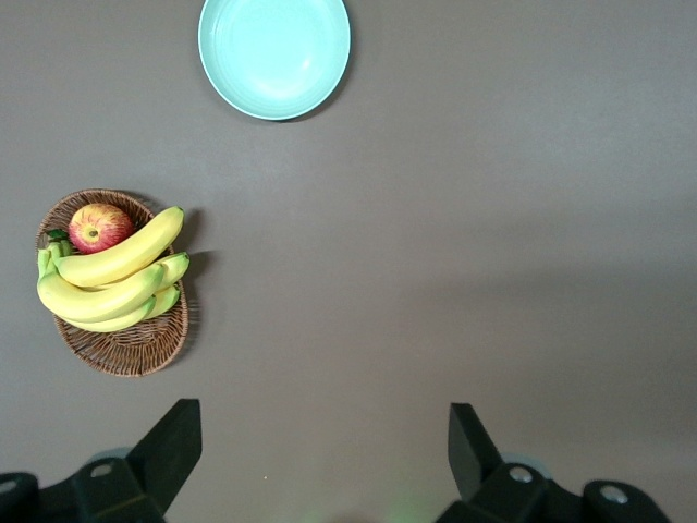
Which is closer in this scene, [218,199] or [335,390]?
[218,199]

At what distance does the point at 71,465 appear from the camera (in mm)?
709

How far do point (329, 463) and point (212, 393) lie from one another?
0.219 m

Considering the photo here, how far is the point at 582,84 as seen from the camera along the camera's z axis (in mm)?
556

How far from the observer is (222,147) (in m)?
0.593

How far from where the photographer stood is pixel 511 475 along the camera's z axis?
0.340 ft

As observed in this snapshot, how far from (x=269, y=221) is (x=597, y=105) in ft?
1.557

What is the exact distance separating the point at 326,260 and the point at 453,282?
18.8 centimetres

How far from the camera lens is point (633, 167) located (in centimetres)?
57.2

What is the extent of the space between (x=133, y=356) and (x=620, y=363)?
0.736 metres

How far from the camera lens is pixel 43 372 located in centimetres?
67.7

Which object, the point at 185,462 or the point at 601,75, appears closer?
the point at 185,462

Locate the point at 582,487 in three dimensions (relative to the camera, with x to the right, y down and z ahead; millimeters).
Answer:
(366, 352, 666)

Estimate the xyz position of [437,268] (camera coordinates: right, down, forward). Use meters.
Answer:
(0.123, 0.003, 0.611)

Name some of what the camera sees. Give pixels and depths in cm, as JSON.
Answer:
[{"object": "brown wicker basket", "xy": [119, 354], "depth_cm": 64.4}, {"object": "pale mint-green plate", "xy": [274, 55], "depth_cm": 56.2}]

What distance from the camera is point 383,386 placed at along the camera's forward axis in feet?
2.134

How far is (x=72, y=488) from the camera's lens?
0.099 metres
